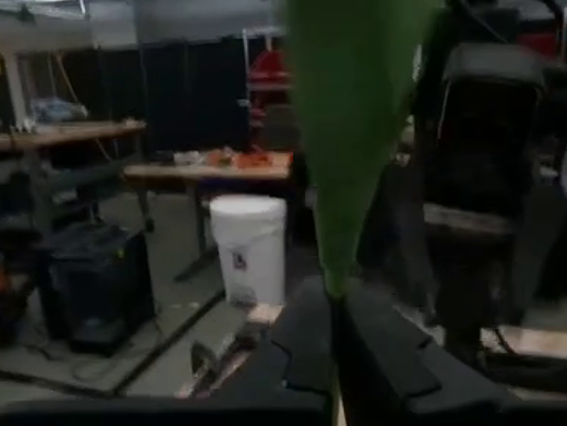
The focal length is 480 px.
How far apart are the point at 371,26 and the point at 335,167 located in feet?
0.085

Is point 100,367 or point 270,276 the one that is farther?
point 270,276

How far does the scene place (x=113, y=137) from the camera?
3688 millimetres

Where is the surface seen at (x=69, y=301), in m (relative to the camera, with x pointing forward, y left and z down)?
(2.366, 1.045, 0.433)

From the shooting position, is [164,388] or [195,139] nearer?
[164,388]

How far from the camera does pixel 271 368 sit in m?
0.065

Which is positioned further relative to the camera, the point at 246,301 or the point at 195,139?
the point at 195,139

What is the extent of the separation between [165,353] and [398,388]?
8.080 ft

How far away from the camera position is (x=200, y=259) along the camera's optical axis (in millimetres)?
3449

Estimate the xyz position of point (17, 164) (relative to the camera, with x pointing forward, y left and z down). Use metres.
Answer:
(3.504, 1.916, -0.347)

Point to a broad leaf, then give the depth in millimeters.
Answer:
(356, 82), 86 millimeters

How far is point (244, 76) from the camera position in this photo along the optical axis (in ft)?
13.724

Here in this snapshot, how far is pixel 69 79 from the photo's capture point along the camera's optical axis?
4.307 m

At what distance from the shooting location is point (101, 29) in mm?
4692

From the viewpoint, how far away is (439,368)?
0.211ft

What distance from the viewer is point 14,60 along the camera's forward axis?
14.410ft

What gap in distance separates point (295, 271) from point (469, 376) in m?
3.125

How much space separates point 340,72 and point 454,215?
173mm
